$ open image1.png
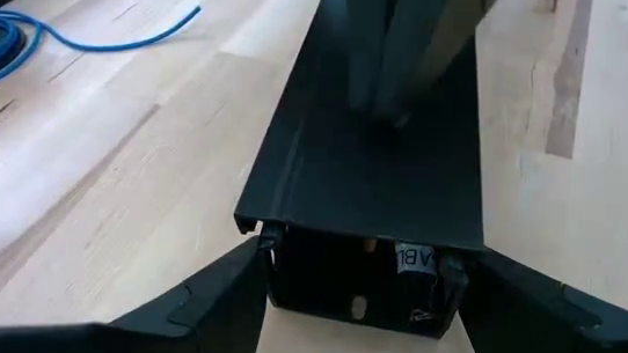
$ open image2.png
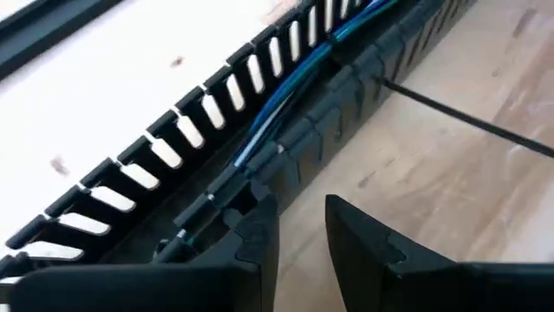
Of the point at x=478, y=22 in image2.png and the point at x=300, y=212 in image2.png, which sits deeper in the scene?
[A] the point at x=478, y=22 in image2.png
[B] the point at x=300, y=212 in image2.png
A

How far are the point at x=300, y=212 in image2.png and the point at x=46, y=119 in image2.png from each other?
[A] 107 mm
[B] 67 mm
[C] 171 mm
C

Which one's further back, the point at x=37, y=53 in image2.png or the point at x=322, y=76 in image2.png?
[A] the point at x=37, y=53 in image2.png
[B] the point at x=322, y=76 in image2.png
A

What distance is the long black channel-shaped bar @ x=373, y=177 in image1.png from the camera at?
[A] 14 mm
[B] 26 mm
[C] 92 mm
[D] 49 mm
C

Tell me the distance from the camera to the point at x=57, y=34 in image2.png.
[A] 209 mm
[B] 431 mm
A

